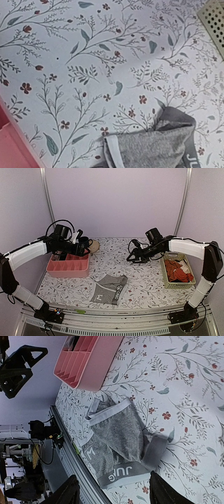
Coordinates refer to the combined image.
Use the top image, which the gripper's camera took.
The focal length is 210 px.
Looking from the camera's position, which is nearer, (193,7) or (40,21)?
(40,21)

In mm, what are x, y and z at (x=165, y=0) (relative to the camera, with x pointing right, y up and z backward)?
(146, 215, -511)

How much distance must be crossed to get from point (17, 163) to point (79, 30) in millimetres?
245

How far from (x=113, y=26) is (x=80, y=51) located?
0.095m

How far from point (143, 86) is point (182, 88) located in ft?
0.324

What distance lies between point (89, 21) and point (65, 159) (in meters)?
0.248

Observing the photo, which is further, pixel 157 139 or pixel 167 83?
pixel 167 83

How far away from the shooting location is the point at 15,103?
0.276m

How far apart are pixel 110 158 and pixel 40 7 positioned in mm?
286

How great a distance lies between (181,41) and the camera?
0.474 m

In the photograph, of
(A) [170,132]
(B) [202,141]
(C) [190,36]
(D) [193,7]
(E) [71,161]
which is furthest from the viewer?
(D) [193,7]

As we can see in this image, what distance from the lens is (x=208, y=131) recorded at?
41.5 centimetres

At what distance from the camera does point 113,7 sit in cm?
42.2

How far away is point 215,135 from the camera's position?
421 millimetres

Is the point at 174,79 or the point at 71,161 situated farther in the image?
the point at 174,79

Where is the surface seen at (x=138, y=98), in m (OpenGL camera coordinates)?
(0.045, -0.025, -0.365)

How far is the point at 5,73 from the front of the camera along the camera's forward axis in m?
0.284

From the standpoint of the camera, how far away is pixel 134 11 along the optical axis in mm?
443

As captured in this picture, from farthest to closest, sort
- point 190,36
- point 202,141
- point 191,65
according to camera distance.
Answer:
point 190,36 → point 191,65 → point 202,141

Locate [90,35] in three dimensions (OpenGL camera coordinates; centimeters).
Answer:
(-3.7, 8.7, -37.2)

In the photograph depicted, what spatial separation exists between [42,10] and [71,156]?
0.255 m

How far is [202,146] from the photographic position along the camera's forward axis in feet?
1.289

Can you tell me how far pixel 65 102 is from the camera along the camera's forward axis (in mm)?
309
